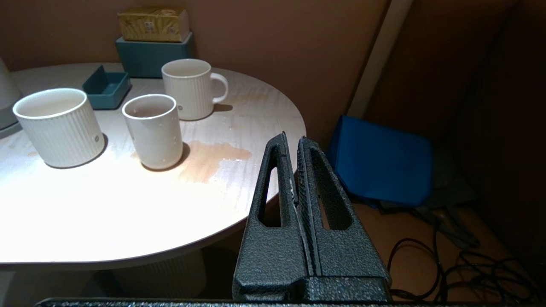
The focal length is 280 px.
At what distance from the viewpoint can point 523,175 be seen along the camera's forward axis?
64.7cm

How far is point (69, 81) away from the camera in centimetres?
67.4

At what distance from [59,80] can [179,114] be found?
381mm

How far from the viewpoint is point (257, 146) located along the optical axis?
0.51 meters

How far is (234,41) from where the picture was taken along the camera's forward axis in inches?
29.92

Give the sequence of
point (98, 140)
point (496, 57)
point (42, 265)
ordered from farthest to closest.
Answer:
point (496, 57)
point (98, 140)
point (42, 265)

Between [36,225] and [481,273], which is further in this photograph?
[481,273]

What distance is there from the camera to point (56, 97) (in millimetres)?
440

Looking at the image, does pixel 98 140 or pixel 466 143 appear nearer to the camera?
pixel 98 140

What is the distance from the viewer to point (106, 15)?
69.5 centimetres

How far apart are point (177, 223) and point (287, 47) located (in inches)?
23.62

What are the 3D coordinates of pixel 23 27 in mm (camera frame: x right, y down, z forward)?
(-645, -324, 698)

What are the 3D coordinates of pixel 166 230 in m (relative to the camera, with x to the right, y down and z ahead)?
(-0.138, 0.099, 0.350)

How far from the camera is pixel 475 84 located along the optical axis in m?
0.76

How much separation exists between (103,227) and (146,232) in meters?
0.06

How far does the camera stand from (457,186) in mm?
799

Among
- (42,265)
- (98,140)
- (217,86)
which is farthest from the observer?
(217,86)

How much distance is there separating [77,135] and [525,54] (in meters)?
0.92

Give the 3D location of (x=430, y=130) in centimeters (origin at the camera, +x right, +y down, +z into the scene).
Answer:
(50.9, -7.6, 89.3)

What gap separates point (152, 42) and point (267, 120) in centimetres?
33.4

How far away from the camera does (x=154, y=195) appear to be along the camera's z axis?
0.40 metres

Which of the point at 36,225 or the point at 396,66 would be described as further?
the point at 396,66

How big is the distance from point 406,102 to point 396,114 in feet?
0.16
